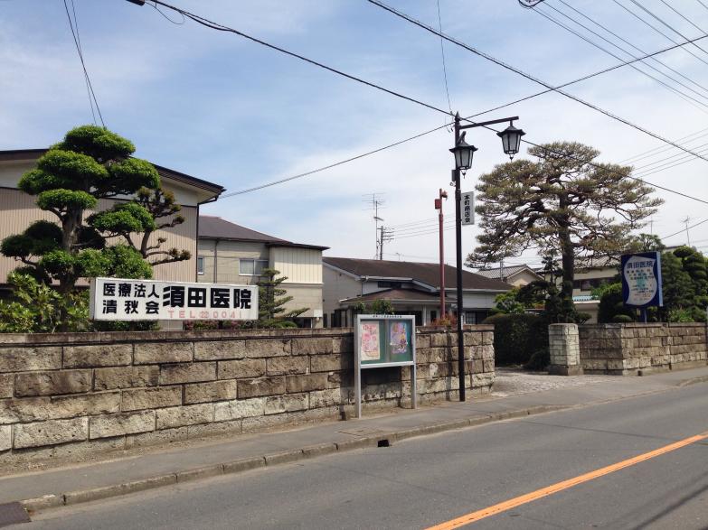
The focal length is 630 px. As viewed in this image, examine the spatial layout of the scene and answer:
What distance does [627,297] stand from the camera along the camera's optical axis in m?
23.5

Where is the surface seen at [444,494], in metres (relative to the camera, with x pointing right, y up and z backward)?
(1.00, -2.53, -6.99)

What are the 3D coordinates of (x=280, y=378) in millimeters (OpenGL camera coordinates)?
(-1314, -2045, -11391)

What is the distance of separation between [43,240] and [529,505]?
10.5 meters

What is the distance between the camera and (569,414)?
13.6 m

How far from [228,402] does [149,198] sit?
8.36 m

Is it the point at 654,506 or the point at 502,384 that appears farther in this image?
the point at 502,384

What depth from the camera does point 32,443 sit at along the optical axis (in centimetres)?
852

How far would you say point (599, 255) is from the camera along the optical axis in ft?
91.3

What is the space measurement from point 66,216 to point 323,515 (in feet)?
30.7

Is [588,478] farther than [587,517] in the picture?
Yes

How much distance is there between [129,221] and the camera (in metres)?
12.3

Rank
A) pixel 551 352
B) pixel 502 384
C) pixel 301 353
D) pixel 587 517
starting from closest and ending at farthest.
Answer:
pixel 587 517 → pixel 301 353 → pixel 502 384 → pixel 551 352

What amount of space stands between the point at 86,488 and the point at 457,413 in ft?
25.3

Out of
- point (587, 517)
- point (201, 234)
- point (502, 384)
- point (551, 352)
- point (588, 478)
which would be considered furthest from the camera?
point (201, 234)

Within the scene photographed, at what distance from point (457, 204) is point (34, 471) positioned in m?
10.5

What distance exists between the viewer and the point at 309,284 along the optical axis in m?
32.6

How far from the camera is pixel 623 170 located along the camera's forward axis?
27.6 meters

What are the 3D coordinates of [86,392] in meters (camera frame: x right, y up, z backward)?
(-3.82, -1.82, -9.06)

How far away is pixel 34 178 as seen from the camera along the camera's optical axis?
1212 cm

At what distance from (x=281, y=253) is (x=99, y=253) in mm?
19646

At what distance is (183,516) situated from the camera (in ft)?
21.4

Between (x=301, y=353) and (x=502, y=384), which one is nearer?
(x=301, y=353)
